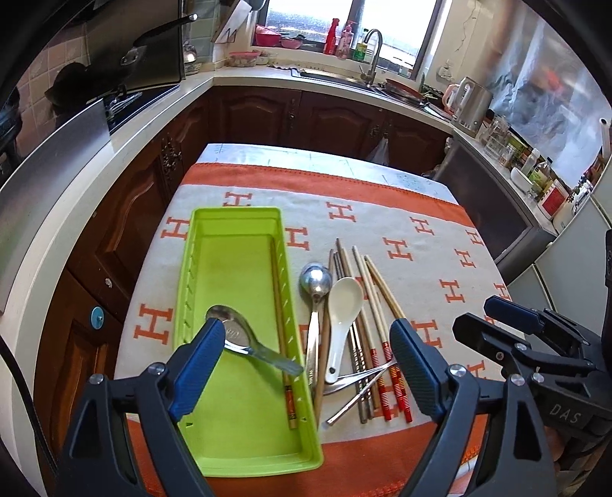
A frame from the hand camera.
If I drew a straight line from the kettle at 469,105 to the white ceramic spoon at 342,306, how long would it be in cm?
Answer:
122.3 centimetres
Who's closer to the camera, the kettle at 469,105 or the spot at 240,243?
Answer:
the spot at 240,243
what is distance between the metal spoon at 245,344 and the spot at 316,248
(Unit: cm)
Answer:
16.9 centimetres
What's the distance from my viewpoint to the lime green utensil tray at 233,424 in cm?
Answer:
18.0 centimetres
How far is the white ceramic spoon at 342,306 from me, looking through this camera in cm?
Answer:
27.3 centimetres
I'm trying to tell which is farther from the camera, the white countertop at 115,153 or the spot at 323,422.
Answer:
the white countertop at 115,153
